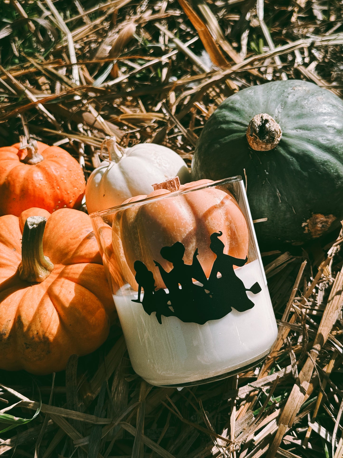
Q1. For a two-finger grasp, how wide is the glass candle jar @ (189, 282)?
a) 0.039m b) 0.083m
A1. b

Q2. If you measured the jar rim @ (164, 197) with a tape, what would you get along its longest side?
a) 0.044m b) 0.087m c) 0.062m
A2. b

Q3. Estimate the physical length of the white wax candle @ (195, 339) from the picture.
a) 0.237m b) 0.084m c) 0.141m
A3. b

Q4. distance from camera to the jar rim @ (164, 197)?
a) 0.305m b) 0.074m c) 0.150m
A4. a

